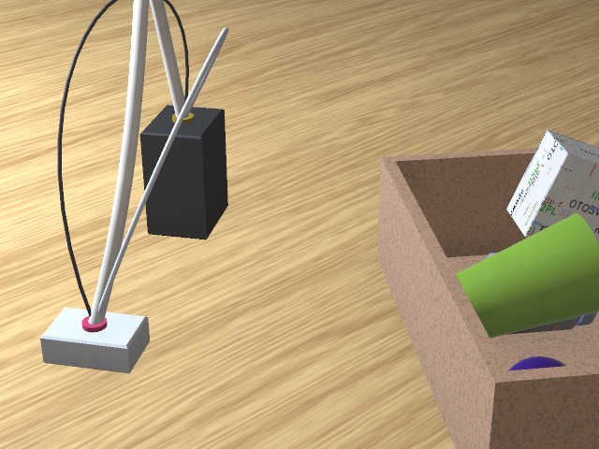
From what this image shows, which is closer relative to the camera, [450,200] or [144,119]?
[450,200]

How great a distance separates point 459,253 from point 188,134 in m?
0.318

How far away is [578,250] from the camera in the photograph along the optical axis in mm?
833

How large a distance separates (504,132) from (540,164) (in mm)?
497

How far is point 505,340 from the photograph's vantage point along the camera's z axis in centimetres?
100.3

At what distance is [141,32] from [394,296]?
1.186ft

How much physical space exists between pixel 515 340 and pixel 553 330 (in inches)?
1.47

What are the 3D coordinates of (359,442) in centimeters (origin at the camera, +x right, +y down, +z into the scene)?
(4.9, 17.9, 87.3)

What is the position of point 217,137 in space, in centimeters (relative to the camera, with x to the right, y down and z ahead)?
(-9.2, -9.8, 119.3)

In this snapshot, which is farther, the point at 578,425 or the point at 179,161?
the point at 179,161

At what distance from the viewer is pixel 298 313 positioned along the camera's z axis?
3.451 ft

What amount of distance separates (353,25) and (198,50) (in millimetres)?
303

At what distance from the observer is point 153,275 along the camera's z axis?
3.679 ft

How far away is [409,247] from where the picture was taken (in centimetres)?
98.9

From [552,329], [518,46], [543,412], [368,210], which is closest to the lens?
[543,412]

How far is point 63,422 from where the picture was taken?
899 millimetres

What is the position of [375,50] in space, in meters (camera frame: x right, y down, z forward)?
(0.129, -0.296, 1.804)

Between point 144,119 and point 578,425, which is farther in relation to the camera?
point 144,119

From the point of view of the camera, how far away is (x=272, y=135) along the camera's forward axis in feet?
4.814

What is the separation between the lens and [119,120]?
4.988 ft

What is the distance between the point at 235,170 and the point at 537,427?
681mm

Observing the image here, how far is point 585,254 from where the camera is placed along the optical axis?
0.831 metres

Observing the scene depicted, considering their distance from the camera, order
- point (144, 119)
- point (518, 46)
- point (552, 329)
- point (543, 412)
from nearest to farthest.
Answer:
point (543, 412) → point (552, 329) → point (144, 119) → point (518, 46)
